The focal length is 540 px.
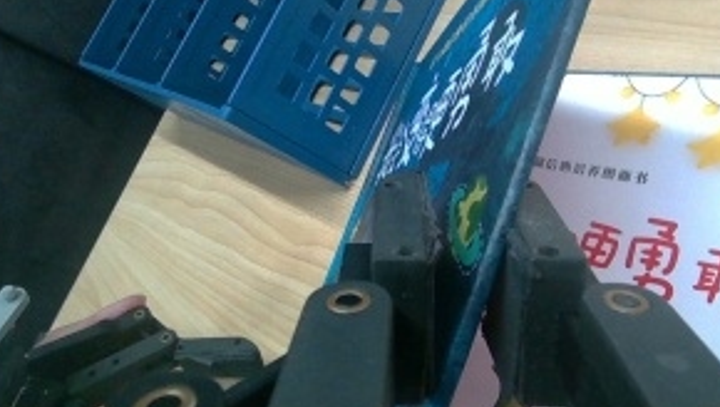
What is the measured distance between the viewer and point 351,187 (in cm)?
31.3

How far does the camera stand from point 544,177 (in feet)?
0.759

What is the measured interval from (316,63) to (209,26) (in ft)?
0.279

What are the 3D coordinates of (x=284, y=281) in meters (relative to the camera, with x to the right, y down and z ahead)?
(-0.043, 0.045, 0.323)

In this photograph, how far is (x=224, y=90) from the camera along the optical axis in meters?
0.340

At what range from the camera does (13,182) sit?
1051 millimetres

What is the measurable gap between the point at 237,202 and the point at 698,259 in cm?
29.2

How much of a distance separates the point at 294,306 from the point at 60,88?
3.170 ft

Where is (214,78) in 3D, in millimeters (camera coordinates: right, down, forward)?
(-87, -76, 333)

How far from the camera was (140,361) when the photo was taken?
10.52 inches

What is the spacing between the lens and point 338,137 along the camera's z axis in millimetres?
298

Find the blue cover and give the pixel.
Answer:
(505, 60)

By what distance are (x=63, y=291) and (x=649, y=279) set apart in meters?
1.201

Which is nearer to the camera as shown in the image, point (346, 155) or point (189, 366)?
point (189, 366)

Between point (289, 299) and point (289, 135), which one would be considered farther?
point (289, 299)

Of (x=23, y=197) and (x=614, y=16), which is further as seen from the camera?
(x=23, y=197)

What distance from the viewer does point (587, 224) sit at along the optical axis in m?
0.211

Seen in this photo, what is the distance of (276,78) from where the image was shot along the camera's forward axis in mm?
264
